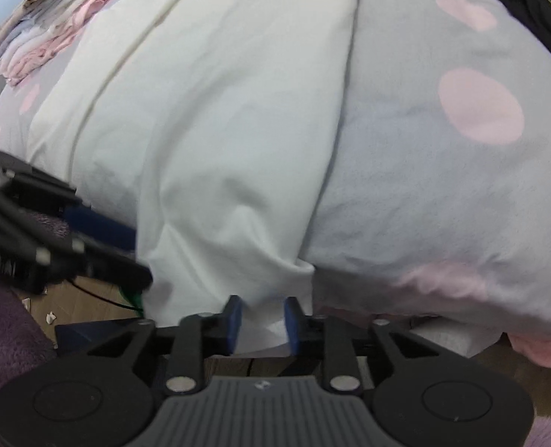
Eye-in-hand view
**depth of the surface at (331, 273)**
15.7cm

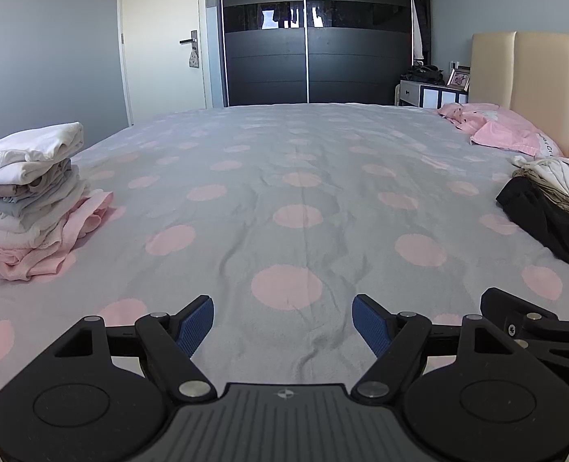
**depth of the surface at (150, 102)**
241.4cm

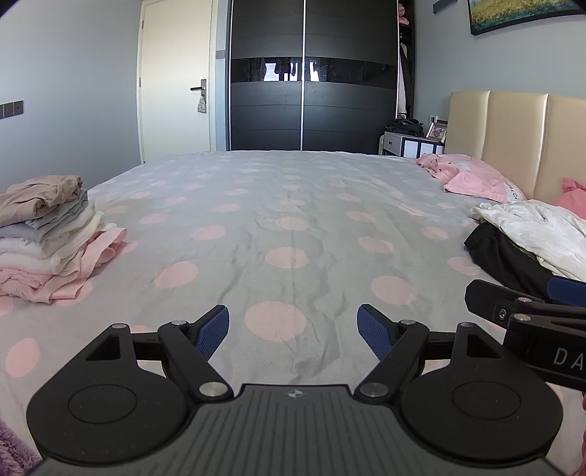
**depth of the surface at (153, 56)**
197.2cm

